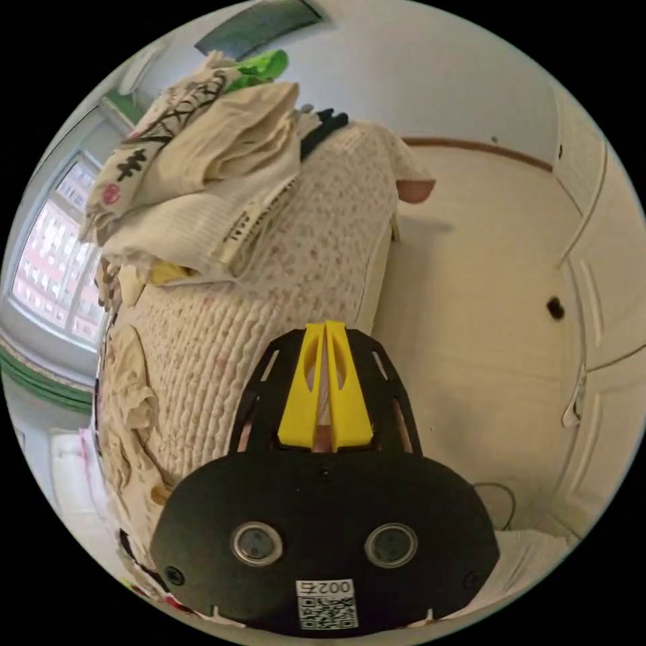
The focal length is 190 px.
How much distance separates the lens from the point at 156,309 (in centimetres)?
26.3

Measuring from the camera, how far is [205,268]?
0.482ft

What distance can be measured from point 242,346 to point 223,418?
0.262 ft

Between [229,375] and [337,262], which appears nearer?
[229,375]

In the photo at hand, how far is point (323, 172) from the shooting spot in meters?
0.240

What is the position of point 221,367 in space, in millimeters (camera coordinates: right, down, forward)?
(-106, 40, 174)

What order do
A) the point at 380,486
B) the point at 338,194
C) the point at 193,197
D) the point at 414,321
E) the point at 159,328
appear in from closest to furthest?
the point at 380,486
the point at 193,197
the point at 159,328
the point at 338,194
the point at 414,321

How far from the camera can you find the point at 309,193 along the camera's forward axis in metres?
0.226

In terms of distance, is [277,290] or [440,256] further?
[440,256]

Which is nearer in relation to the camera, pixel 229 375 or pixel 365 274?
pixel 229 375

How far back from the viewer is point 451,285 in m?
0.744

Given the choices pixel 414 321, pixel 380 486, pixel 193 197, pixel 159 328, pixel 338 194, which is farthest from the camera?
pixel 414 321

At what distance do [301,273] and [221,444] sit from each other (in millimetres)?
217

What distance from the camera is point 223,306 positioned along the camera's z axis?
0.185m

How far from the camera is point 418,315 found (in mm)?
766

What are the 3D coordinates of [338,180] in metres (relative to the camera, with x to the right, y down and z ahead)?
(0.022, -0.247, 0.263)

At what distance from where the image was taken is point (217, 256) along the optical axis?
14.4 cm

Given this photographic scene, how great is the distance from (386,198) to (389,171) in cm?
10.1

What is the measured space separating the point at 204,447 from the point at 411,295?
87.6 centimetres

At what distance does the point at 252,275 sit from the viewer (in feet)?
0.630

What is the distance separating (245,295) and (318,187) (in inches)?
7.59

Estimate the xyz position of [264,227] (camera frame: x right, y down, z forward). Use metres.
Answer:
(-0.071, -0.116, 0.197)

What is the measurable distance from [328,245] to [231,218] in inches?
5.48
